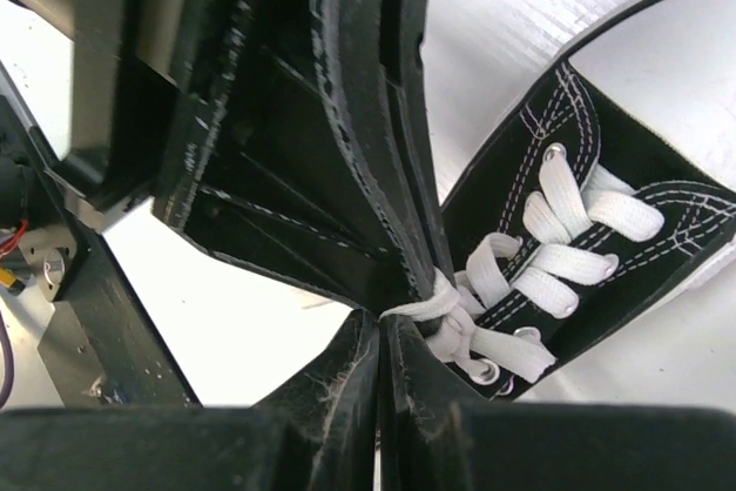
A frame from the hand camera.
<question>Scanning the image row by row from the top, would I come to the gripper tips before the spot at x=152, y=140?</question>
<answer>No</answer>
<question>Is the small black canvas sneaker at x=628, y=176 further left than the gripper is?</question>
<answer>No</answer>
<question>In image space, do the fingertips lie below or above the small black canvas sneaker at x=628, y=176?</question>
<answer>Below</answer>
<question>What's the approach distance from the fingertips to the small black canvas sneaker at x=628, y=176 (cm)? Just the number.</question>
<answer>3.5</answer>
